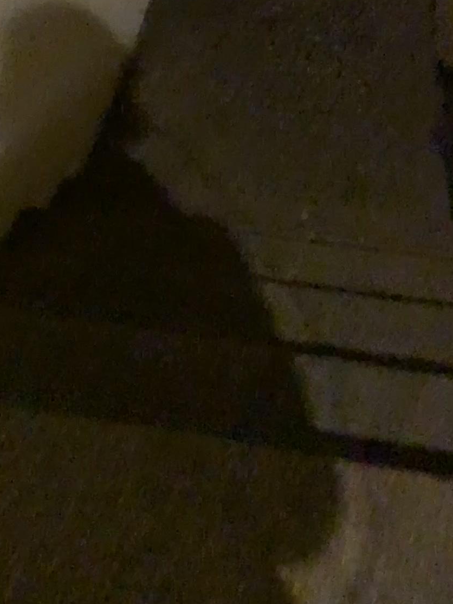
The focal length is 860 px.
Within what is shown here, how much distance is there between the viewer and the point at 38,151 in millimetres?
2568

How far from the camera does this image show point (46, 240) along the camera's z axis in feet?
7.38

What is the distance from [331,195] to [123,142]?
787 millimetres

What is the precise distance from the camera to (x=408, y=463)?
54.3 inches

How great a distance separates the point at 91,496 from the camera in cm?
132

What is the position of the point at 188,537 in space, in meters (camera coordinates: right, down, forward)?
(-0.06, 0.34, 1.28)

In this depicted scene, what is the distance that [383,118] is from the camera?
3.32m

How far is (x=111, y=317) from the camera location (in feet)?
6.52

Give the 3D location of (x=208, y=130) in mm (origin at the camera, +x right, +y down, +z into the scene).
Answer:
(-65, -647, 3225)

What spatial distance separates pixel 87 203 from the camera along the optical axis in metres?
2.65

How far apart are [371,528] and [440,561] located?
0.10m

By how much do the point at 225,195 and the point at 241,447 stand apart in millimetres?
1551

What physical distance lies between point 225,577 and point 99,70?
2332 millimetres

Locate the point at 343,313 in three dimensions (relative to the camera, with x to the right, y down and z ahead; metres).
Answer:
(0.28, 0.03, 2.08)

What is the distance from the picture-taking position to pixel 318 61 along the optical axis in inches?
141

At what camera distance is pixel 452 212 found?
9.69ft
